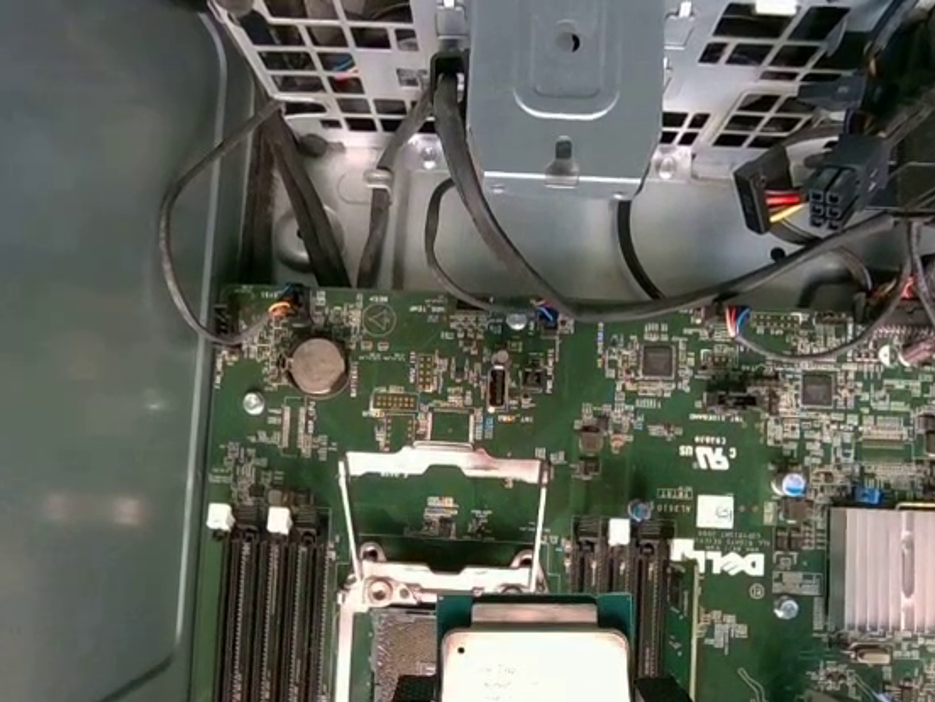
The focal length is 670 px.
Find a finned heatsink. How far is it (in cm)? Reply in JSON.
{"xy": [900, 563], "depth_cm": 22.4}
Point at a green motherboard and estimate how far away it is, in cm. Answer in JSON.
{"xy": [678, 470], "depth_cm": 24.0}
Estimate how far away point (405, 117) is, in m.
0.24
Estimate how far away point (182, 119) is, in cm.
21.8
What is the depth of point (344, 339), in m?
0.24
